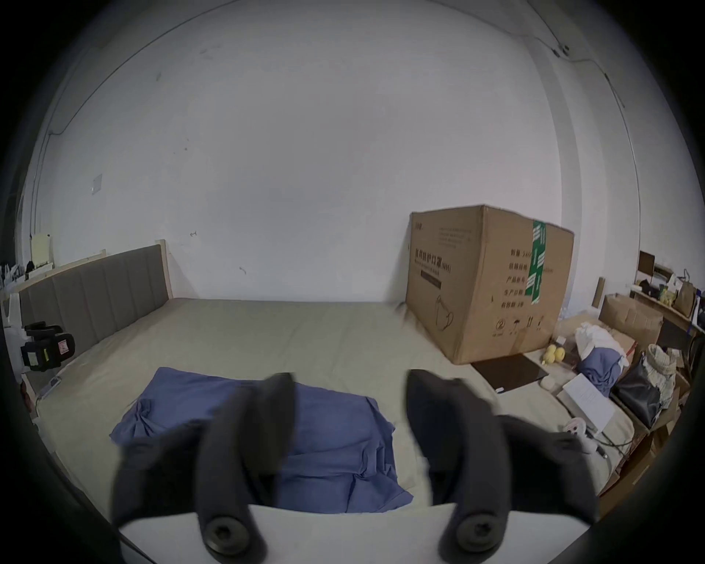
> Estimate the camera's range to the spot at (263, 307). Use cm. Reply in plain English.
From the viewpoint of this photo, the spot at (263, 307) is 100.3 centimeters away.
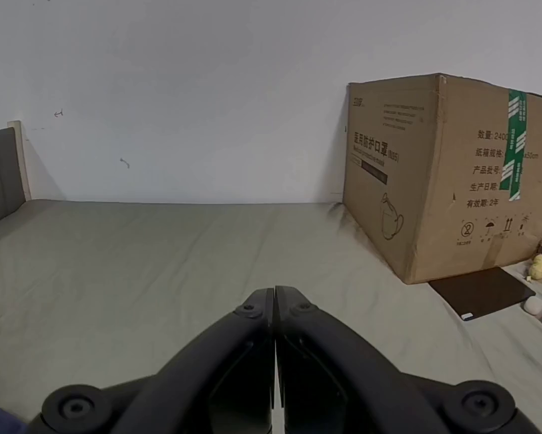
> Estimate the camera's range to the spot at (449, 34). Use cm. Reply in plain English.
From the viewpoint of this photo, the spot at (449, 34) is 91.8 centimeters away.
